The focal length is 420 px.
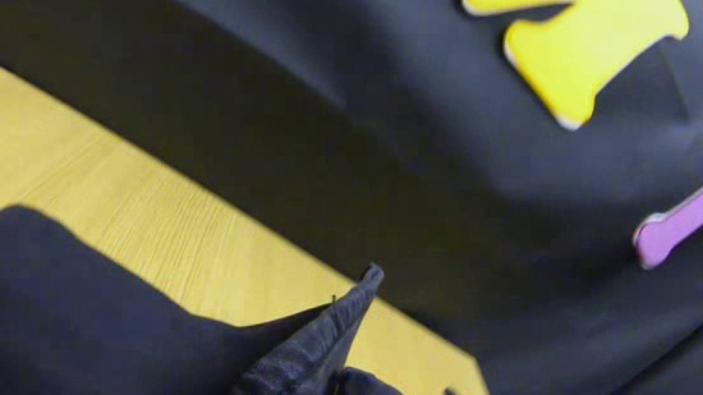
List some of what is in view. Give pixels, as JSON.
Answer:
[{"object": "jeans", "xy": [19, 371]}]

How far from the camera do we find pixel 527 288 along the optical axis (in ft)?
1.877

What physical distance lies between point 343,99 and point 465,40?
0.453 feet

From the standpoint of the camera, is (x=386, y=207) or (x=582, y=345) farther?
(x=582, y=345)

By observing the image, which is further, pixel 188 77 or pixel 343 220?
pixel 343 220

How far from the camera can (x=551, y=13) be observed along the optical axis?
1.168ft

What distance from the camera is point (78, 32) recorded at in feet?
0.986

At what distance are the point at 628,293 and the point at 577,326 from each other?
0.416ft

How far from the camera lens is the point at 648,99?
0.421 metres

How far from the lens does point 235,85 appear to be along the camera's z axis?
35.6cm

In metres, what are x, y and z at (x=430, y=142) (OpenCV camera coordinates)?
(0.081, -0.067, 0.418)

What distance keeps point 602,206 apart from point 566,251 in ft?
0.312

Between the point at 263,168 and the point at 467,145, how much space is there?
0.704ft

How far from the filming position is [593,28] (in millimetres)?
367

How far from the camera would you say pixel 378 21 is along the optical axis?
1.125 feet

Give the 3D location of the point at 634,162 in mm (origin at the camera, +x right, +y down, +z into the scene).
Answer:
(393, -77, 475)

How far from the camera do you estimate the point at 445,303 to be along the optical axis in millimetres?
562

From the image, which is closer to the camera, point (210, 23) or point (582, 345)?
point (210, 23)
